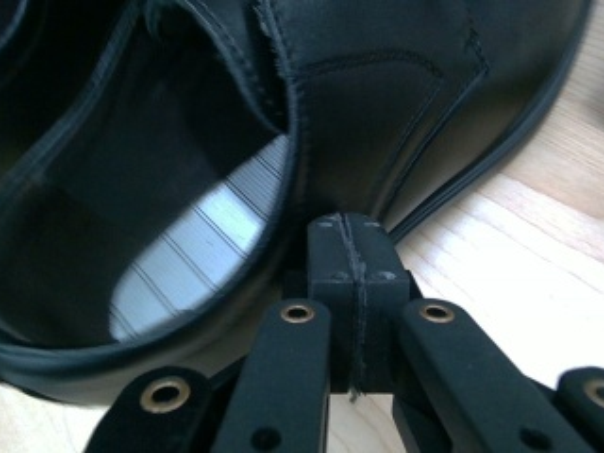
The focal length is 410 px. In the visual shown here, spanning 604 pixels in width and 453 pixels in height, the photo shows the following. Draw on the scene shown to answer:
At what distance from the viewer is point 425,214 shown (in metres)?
0.157

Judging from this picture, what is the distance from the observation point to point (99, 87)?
173 millimetres

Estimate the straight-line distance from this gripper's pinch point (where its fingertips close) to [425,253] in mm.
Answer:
60

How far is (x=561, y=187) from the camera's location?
0.153 m

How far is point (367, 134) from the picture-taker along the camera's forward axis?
0.096 m

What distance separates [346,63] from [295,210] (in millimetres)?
34

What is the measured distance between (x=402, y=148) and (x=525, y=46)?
0.186 feet

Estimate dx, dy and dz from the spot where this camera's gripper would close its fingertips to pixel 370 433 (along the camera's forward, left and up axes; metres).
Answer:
(0.031, -0.013, -0.066)

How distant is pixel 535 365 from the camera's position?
136 millimetres

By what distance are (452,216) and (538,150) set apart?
44mm

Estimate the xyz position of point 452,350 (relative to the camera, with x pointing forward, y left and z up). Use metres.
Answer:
(0.062, -0.023, -0.019)

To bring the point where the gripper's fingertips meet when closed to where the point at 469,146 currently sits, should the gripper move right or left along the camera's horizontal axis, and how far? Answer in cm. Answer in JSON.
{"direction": "right", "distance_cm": 4.6}

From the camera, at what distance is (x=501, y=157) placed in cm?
15.9

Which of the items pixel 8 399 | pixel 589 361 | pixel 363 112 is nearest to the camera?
pixel 363 112

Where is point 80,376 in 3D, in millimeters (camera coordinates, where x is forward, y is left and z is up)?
(93, 50, -34)

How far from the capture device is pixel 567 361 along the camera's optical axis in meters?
0.133

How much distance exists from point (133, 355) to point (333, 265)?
0.049 meters

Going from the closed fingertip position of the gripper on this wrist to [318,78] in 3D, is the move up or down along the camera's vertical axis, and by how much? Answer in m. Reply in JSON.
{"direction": "up", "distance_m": 0.037}

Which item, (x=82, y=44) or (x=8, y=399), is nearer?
(x=82, y=44)

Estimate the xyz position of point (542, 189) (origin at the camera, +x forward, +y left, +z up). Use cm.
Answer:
(15.5, -9.2, 1.4)

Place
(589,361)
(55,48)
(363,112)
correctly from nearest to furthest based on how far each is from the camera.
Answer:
1. (363,112)
2. (589,361)
3. (55,48)

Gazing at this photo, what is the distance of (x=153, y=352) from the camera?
91 millimetres

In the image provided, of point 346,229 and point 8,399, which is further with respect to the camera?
point 8,399

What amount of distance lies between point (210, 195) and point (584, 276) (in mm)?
157

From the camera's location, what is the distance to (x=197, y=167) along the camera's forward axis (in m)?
0.200

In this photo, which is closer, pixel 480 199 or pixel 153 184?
pixel 480 199

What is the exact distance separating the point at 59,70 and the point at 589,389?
7.41 inches
